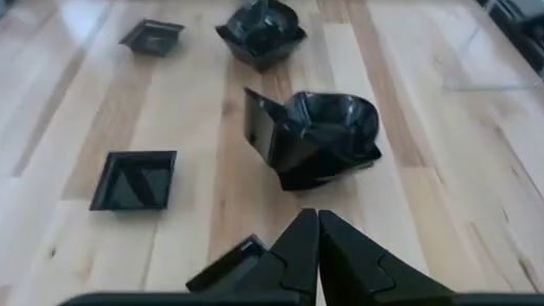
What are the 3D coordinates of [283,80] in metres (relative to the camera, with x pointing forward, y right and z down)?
(0.412, 0.014, -0.088)

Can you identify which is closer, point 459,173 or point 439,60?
point 459,173

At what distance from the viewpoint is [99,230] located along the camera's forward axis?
280 millimetres

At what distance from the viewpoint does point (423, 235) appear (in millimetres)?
278

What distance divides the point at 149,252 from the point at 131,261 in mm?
14

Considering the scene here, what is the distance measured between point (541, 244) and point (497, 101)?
189 millimetres

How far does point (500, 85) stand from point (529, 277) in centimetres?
25.6

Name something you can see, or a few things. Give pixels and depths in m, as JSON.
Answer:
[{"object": "dark dish", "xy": [259, 28], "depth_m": 0.418}]

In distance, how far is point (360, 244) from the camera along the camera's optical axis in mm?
77

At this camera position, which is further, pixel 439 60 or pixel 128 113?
pixel 439 60

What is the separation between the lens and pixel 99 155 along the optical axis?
33.2 cm

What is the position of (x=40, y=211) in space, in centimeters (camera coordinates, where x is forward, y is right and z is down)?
(29.1, -19.8, 5.0)

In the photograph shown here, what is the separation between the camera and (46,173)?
0.318 m

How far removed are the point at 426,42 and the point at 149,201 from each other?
0.423 metres

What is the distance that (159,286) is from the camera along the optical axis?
250 mm

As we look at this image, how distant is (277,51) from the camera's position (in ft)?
1.337

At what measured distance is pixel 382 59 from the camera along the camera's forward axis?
1.452ft

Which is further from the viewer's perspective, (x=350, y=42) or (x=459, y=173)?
(x=350, y=42)
